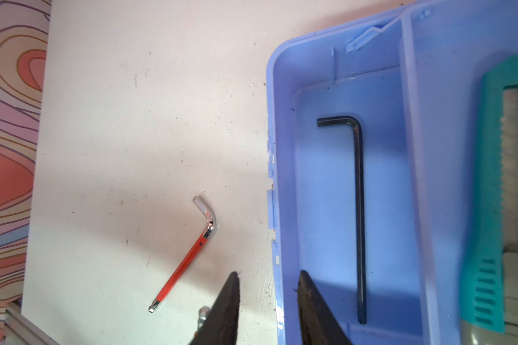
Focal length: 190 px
The z-distance from the camera to the black hex key at (x=358, y=209) is 20.4 cm.
For the jaws to reach the teal utility knife at (x=490, y=209), they need to travel 12.5 cm to the right, 2.3 cm up and 2.3 cm forward.
To reach the black hex key at (x=358, y=209), the hand has to go right.
